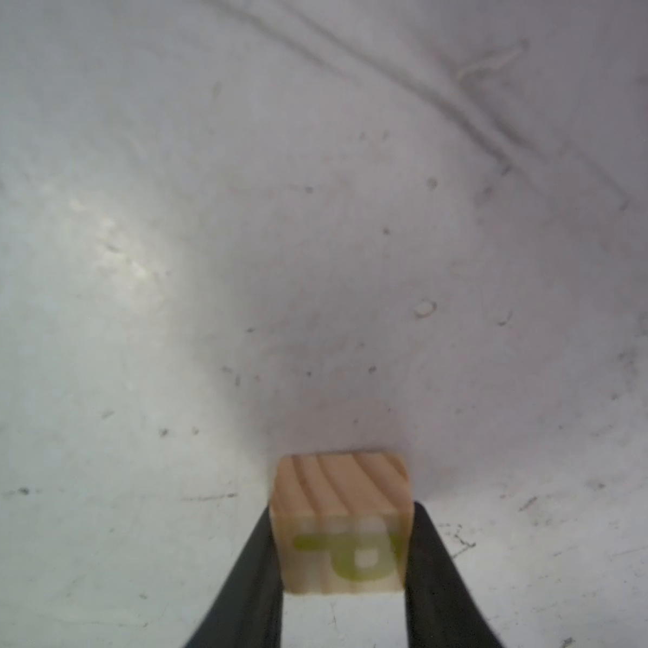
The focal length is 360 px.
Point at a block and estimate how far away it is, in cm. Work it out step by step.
Position in the image: (342, 498)
Edges: (271, 526), (413, 519)
Size in the image = √((413 − 271)² + (526 − 519)²) = 142 px
Real size ≈ 3.0 cm
Distance from the camera = focal length × real size ÷ size in the image = 360 × 3.0 ÷ 142 = 7.6 cm
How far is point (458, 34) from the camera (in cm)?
4.8
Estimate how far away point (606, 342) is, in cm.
8.1
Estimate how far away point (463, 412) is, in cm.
8.6
